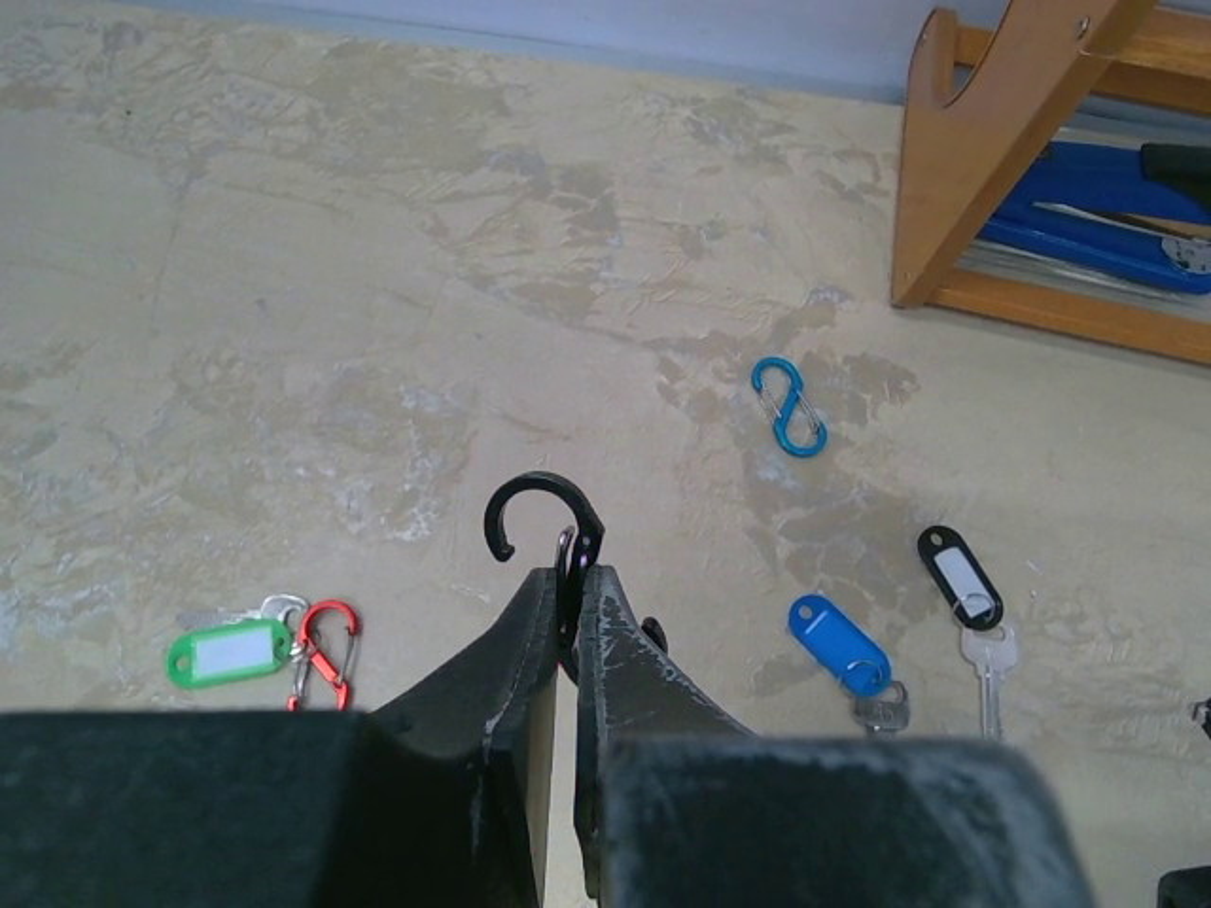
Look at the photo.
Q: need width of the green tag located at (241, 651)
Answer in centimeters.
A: Best guess: 2.1 cm.
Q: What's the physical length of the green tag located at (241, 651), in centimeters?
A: It's about 4.9 cm long.
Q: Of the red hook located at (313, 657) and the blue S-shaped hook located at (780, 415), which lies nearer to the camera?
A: It looks like the red hook is nearer.
